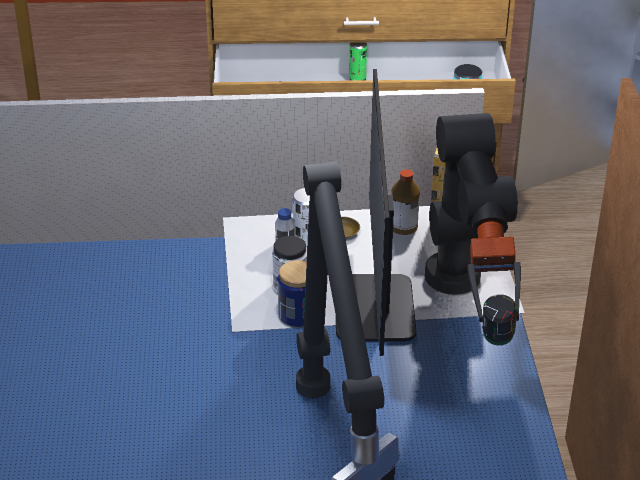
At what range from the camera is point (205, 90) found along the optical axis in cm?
507.6

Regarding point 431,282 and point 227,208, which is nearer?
point 431,282

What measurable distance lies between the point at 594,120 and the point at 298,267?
1.997m

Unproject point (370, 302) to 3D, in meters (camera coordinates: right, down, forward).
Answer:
(0.109, 0.135, 2.945)

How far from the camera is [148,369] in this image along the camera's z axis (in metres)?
2.786

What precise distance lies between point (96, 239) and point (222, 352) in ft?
2.799

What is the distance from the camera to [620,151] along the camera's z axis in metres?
3.000

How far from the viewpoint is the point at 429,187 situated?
3.520 meters

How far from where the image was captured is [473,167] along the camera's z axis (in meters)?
2.762

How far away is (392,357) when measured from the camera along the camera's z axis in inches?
110.98

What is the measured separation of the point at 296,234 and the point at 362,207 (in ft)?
1.548

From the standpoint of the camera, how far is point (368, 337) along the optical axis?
285.2 centimetres

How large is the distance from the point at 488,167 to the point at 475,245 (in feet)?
0.572

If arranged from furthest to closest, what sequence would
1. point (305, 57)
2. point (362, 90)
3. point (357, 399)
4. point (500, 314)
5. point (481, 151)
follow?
point (305, 57) → point (362, 90) → point (481, 151) → point (500, 314) → point (357, 399)

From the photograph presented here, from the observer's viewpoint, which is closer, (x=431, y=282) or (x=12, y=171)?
(x=431, y=282)

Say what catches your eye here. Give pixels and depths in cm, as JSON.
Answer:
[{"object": "bottle", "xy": [405, 204], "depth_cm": 310.7}]

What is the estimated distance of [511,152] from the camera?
15.573ft

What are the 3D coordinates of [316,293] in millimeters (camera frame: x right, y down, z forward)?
(-7, 100, 2539)
